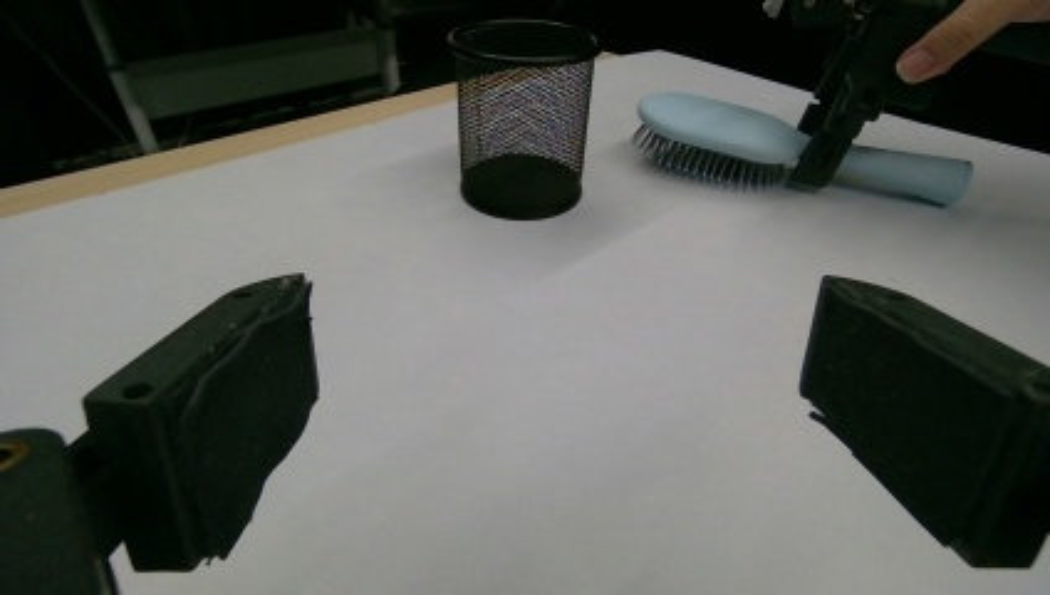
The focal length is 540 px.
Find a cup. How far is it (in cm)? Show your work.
Location: (508, 154)
Opposite edges: (459, 120), (588, 120)
Size in the image = 588 - 459 = 129 px
Physical size ≈ 7.7 cm
Distance from the camera = focal length × physical size / size in the image = 540 × 7.7 / 129 = 32.2 cm
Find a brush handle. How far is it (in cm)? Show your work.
Location: (919, 177)
Opposite edges: (901, 194), (907, 152)
Size in the image = √((907 - 901)² + (194 - 152)²) = 42 px
Physical size ≈ 2.9 cm
Distance from the camera = focal length × physical size / size in the image = 540 × 2.9 / 42 = 37.3 cm
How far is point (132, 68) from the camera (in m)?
1.373
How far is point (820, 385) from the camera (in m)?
0.093
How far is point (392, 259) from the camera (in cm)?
30.7
